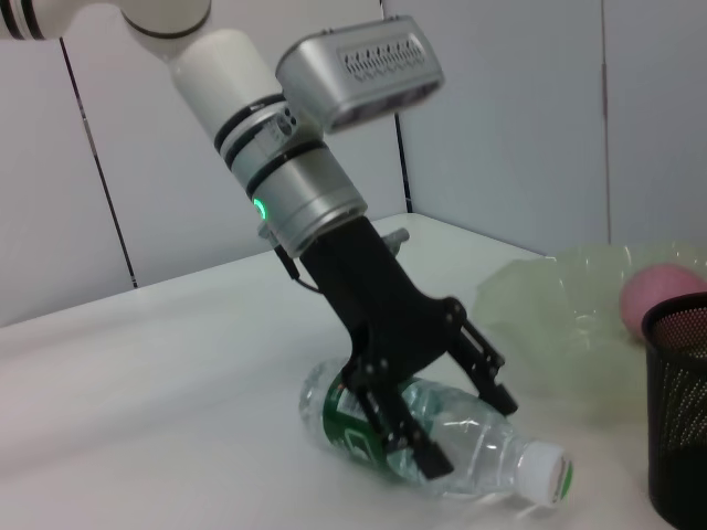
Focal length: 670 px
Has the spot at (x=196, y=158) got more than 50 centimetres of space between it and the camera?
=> yes
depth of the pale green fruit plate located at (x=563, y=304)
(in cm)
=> It's 57.7 centimetres away.
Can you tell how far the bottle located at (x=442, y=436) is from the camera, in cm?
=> Depth: 38.5 centimetres.
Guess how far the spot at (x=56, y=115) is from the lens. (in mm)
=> 813 millimetres.
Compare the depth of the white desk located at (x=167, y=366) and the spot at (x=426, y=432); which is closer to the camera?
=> The spot at (x=426, y=432) is in front.
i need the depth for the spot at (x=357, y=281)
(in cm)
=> It's 35.7 centimetres away.
